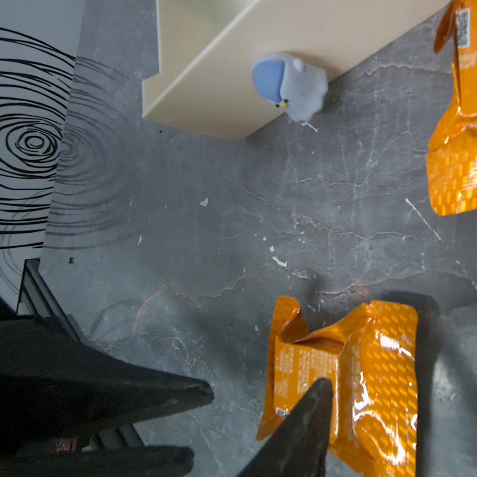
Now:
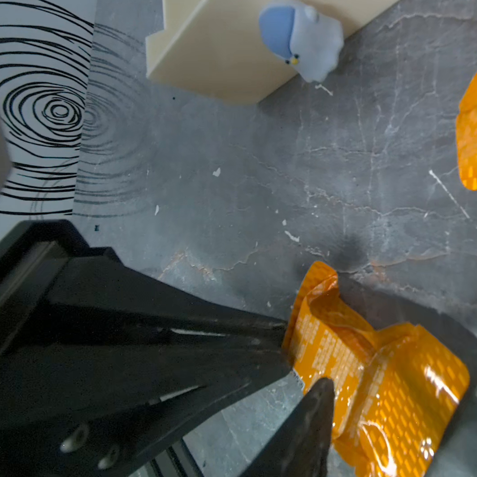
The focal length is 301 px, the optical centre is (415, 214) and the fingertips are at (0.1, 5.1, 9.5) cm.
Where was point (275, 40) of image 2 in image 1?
[266, 87]
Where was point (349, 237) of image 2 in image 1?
[334, 261]
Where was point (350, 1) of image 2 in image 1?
[334, 52]
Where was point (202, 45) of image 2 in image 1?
[198, 90]
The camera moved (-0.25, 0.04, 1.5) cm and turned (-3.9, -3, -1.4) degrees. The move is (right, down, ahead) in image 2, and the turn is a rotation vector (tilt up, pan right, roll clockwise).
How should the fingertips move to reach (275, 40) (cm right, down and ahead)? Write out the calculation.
Match in image 1: (266, 87)
Lens distortion: small
Corrected for the turn = (266, 87) rotated by (3.9, 3, 1.4) degrees = (284, 62)
Shift in y = 62 − 40 = 22 px
Pixels from centre = 62 − 214 = -152 px
Depth = (focal length × move down − pixels from centre × move ahead) ÷ shift = (301 × 0.04 − (-152) × 1.5) ÷ 22 = (12.04 − (-228)) ÷ 22 = 240.04 ÷ 22 = 10.9 cm
Right of the camera ≈ -5.1 cm
Down from the camera ≈ -5.9 cm
From the fingertips = (right, down, depth) − fingertips = (-5.1, -5.9, 10.9) − (0.1, 5.1, 9.5) = (-5.2, -11.0, 1.4) cm
Between the fingers? no
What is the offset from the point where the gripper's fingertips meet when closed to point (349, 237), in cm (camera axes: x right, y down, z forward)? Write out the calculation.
Match in image 1: (334, 261)
Lens distortion: small
Corrected for the turn = (334, 261) rotated by (3.9, 3, 1.4) degrees = (350, 238)
Shift in x = 350 − 349 = 1 px, too small to triangulate
Depth by eye ≈ 13.8 cm
Right of the camera = (x − centre x) × depth ÷ focal length = (349 − 415) × 13.8 ÷ 301 = -3.0 cm
Down from the camera = (y − centre y) × depth ÷ focal length = (237 − 214) × 13.8 ÷ 301 = 1.1 cm
From the fingertips = (right, down, depth) − fingertips = (-3.0, 1.1, 13.8) − (0.1, 5.1, 9.5) = (-3.1, -4.0, 4.3) cm
Between the fingers? no
